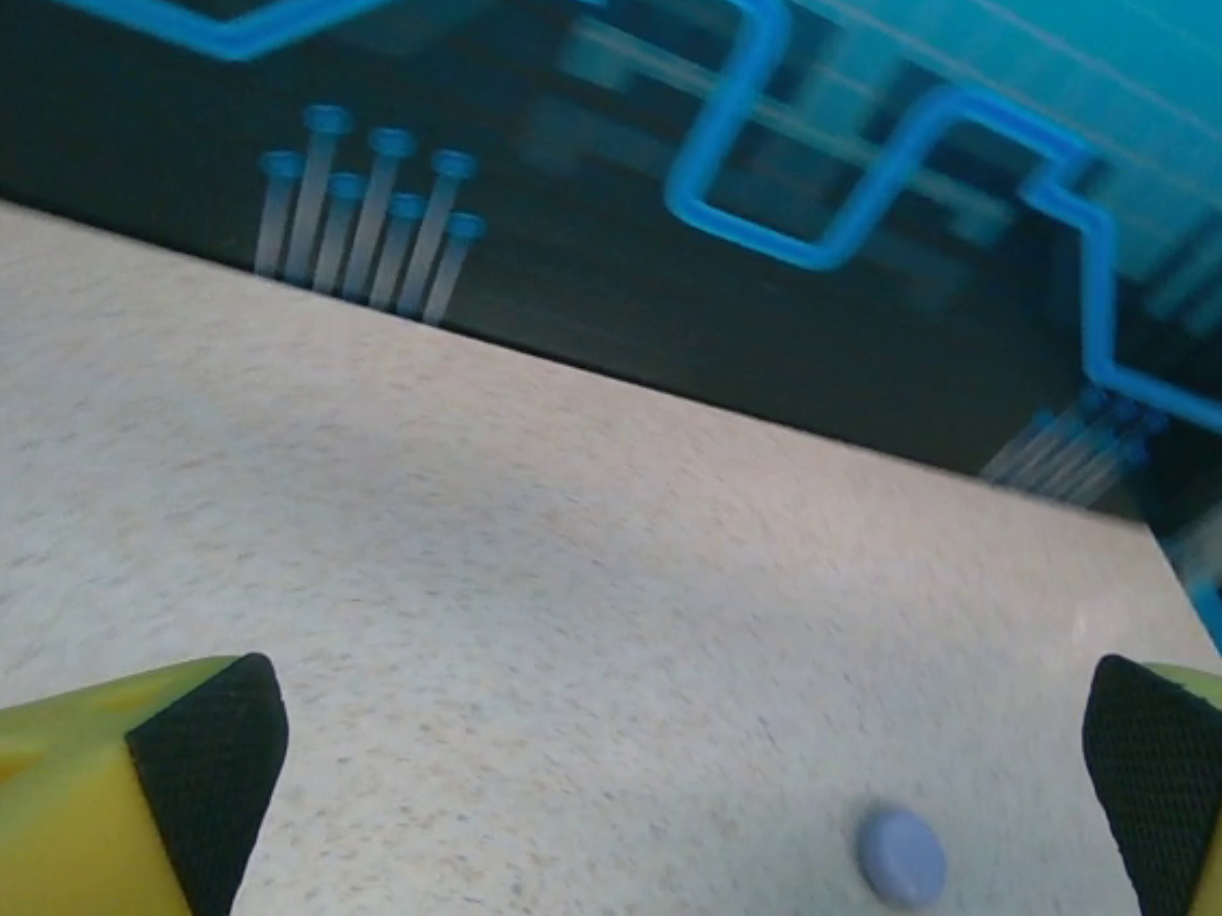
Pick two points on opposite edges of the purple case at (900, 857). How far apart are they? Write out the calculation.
Actual size ~ 5.0 cm
Endpoints: (856, 857), (945, 857)
Apparent size = 945 - 856 = 89 px
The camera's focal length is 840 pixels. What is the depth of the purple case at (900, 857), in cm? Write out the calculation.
Depth = focal length * actual size / apparent size = 840 * 5.0 / 89 = 47.2 cm
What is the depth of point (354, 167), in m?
0.503
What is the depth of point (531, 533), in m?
0.506
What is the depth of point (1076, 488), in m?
0.781
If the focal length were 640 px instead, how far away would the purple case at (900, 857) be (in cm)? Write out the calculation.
Depth = focal length * actual size / apparent size = 640 * 5.0 / 89 = 36.0 cm
